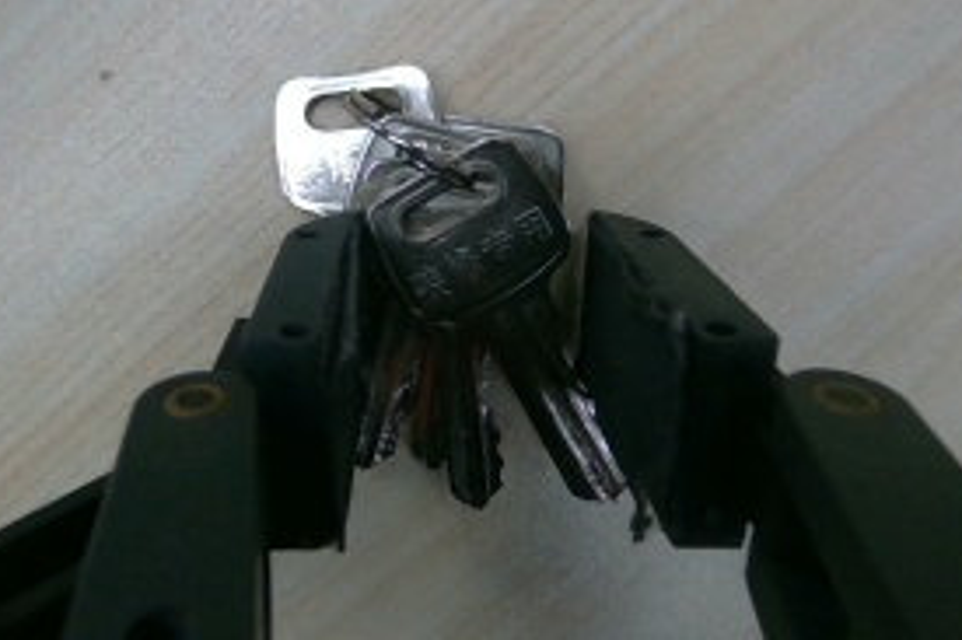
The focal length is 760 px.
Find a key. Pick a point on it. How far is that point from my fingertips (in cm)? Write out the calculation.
Where the fingertips would meet: pixel (477, 271), depth ≈ 11.4 cm
Key: pixel (470, 264), depth ≈ 9.1 cm
Ahead = object depth − fingertip depth = 9.1 − 11.4 = -2.3 cm
Right of the fingertips ≈ -0.3 cm
Down from the fingertips ≈ -0.2 cm
Total distance = √(ahead² + right² + down²) = √((-2.3)² + (-0.3)² + (-0.2)²) = 2.3 cm
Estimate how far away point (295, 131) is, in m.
0.112
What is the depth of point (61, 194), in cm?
11.3
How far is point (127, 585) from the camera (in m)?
0.049
